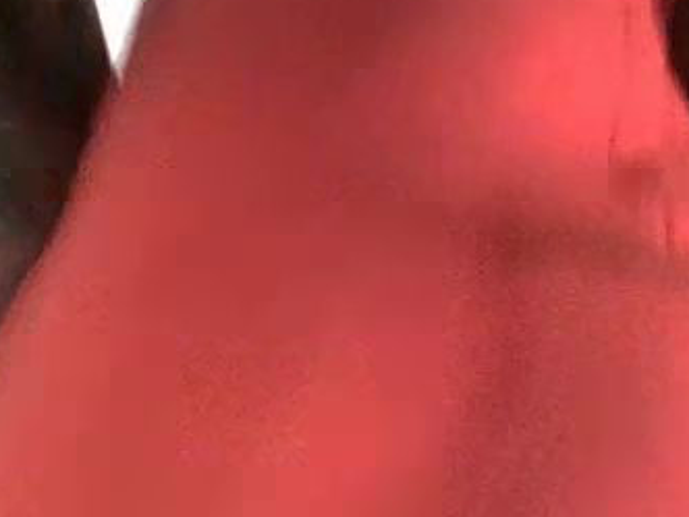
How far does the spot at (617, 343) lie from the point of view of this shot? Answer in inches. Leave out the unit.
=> 2.5
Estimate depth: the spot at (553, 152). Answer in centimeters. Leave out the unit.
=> 6.7
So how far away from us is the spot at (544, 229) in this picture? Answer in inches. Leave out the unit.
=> 2.6
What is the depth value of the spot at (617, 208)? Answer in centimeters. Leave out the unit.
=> 6.6
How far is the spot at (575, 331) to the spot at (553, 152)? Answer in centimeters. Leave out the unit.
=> 1.4
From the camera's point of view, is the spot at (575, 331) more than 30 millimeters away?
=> Yes
